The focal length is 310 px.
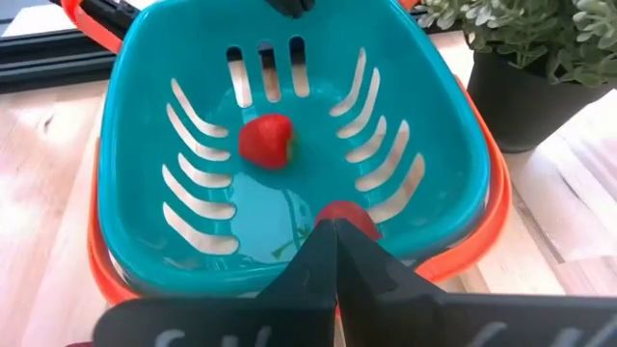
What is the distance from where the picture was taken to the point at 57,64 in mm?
324

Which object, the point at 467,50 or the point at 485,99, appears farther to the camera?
the point at 467,50

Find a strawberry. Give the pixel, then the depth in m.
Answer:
(265, 140), 0.228 m

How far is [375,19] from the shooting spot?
20.4cm

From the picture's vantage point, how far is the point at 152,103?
19.0 cm

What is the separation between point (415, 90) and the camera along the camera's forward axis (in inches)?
6.85

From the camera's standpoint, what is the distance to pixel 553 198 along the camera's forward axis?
0.725ft

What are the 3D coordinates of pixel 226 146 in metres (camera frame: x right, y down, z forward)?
(-0.065, -0.024, 0.254)

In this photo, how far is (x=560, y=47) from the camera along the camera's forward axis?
0.466ft

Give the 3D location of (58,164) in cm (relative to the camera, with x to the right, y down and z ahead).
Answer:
(-21.1, -1.0, 26.3)

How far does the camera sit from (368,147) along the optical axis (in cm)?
23.7

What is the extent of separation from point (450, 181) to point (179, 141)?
0.174 metres

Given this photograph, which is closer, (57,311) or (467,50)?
(57,311)

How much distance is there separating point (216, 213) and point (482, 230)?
6.52 inches

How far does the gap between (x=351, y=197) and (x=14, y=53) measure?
39.7 centimetres

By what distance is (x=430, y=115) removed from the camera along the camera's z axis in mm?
162

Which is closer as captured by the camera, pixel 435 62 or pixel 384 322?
pixel 384 322

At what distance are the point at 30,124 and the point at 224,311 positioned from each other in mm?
369
